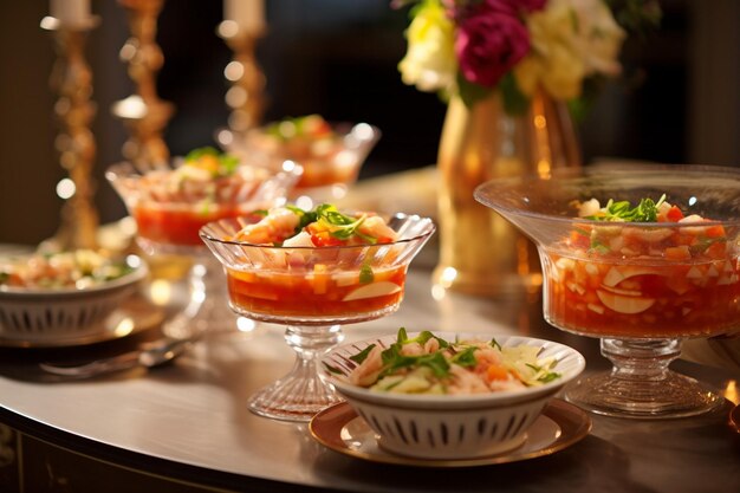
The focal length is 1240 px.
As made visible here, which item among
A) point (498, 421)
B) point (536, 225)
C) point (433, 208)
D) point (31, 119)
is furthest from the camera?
point (31, 119)

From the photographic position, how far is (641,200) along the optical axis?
200 cm

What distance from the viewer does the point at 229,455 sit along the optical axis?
5.35ft

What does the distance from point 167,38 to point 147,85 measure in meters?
3.48

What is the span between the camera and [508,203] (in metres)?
1.96

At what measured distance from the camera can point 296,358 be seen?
1.99 meters

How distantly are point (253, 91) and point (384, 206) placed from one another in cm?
64

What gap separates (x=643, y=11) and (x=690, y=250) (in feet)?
2.97

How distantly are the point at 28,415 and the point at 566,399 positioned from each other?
80cm

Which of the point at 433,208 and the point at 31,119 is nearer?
the point at 433,208

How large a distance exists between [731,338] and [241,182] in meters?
0.94

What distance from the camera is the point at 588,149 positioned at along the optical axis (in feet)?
18.6

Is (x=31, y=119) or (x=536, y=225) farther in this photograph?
(x=31, y=119)

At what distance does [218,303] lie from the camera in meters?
2.46

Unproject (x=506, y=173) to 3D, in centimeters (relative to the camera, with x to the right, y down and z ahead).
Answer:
(28, -15, 253)

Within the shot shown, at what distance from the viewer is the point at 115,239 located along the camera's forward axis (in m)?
3.16

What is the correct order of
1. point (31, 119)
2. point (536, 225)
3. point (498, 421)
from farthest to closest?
1. point (31, 119)
2. point (536, 225)
3. point (498, 421)

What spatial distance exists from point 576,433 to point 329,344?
455mm

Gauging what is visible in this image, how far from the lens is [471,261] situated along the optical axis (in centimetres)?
260

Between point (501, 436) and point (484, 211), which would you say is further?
point (484, 211)

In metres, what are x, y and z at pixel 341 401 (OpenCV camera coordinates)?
(-0.04, 0.23, 1.80)

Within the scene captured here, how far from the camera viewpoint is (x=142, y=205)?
7.78 ft

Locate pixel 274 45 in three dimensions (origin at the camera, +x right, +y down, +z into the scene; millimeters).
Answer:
(-505, -1067, 6574)
